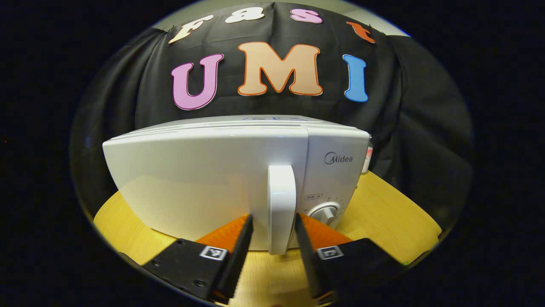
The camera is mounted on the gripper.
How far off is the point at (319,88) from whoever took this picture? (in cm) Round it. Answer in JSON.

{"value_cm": 48}

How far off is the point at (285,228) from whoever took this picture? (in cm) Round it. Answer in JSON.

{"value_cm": 11}

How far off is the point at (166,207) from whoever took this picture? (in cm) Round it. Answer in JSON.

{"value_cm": 14}

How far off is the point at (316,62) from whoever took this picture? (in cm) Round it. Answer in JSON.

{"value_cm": 43}

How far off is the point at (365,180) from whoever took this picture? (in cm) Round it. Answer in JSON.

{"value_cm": 39}

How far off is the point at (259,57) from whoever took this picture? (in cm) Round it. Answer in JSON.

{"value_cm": 41}

